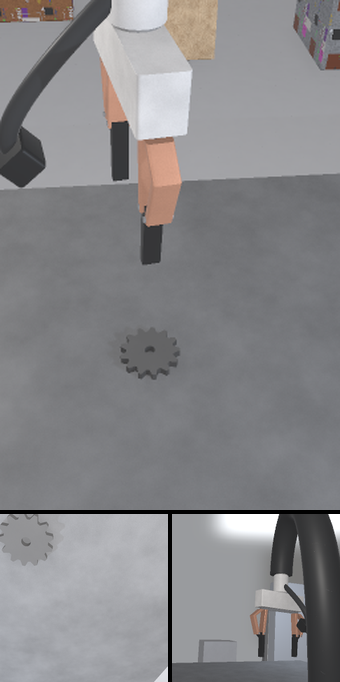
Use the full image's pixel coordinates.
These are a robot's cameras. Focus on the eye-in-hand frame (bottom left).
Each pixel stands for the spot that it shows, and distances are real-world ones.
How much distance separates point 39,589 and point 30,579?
18mm

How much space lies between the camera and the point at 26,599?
0.812 feet

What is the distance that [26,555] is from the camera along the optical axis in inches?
7.93

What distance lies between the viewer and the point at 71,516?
0.190 metres

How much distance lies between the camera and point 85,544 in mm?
209

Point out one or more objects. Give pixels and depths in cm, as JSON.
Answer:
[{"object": "gear", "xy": [29, 531], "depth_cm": 18.7}]

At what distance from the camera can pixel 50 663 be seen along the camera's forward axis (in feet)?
1.109

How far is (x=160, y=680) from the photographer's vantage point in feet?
7.012

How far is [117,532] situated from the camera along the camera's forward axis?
0.205 metres

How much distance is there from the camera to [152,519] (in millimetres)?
200

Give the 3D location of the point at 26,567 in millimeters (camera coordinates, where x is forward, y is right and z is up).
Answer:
(219, -68, 36)

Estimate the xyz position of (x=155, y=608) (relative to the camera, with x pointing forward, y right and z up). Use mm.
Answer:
(277, 100, -15)
